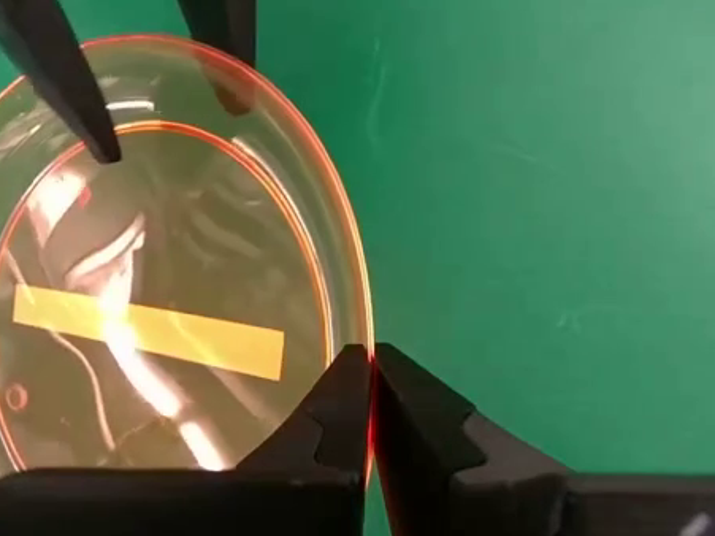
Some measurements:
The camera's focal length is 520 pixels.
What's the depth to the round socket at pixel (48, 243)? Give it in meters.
This image doesn't seem to have a round socket in it.
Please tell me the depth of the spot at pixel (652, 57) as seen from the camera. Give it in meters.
Roughly 0.187 metres from the viewpoint.
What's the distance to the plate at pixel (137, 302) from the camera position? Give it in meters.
Roughly 0.156 metres.
